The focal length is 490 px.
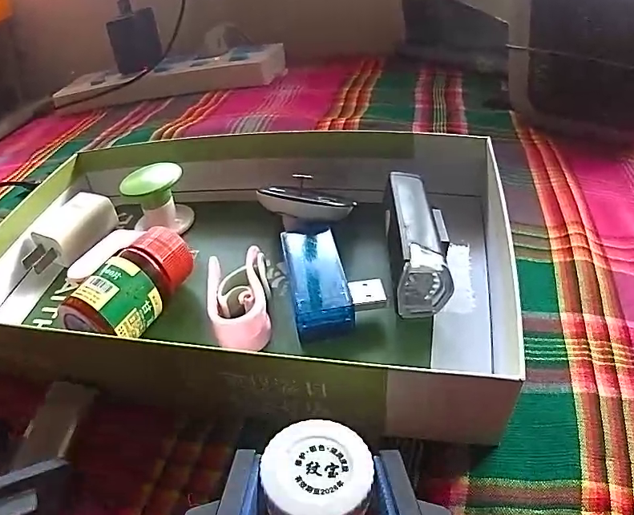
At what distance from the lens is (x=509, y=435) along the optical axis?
0.473ft

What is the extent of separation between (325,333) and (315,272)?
0.025m

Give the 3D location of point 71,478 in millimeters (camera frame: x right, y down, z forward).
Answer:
(-84, 72, 140)

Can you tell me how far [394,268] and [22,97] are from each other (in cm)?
67.7

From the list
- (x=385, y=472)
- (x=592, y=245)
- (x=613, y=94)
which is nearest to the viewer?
(x=385, y=472)

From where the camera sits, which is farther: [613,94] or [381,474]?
[613,94]

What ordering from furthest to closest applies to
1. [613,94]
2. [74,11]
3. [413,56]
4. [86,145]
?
[74,11] → [413,56] → [86,145] → [613,94]

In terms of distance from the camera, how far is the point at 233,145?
0.858 ft

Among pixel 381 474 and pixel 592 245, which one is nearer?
pixel 381 474

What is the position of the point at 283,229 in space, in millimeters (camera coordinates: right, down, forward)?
(-16, -14, 242)

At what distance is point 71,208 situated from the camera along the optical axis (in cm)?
25.0

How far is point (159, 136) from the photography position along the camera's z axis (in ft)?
1.187

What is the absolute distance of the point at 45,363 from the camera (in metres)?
0.165

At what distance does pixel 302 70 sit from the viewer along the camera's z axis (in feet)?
1.579

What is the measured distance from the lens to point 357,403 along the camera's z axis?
0.454 feet

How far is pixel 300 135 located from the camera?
9.87 inches

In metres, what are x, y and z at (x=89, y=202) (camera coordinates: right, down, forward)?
(-0.124, -0.034, 0.250)

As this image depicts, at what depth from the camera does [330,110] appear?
14.95 inches

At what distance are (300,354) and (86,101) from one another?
0.444m

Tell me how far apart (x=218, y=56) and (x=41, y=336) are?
0.396 m

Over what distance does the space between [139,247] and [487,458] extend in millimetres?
152

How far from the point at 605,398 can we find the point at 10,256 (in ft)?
0.933

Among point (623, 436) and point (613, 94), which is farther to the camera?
point (613, 94)
